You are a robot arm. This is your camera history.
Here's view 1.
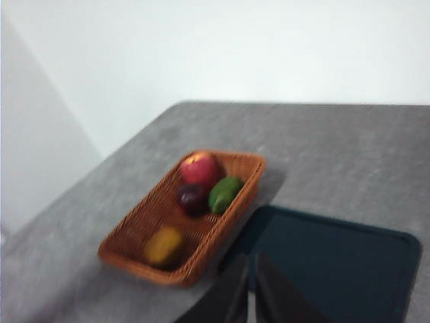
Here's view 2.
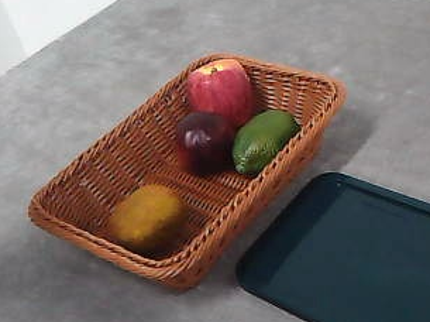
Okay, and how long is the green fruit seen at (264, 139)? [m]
0.073 meters end to end.
